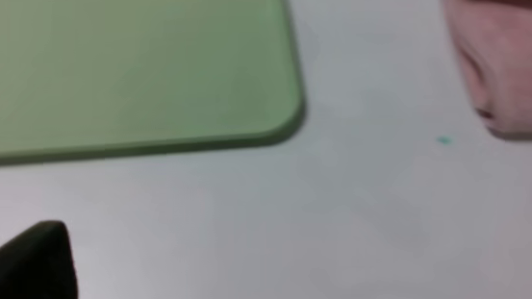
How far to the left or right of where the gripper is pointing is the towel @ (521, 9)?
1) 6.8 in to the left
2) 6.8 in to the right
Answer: 2) 6.8 in to the right
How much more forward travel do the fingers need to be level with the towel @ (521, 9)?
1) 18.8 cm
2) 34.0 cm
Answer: 2) 34.0 cm
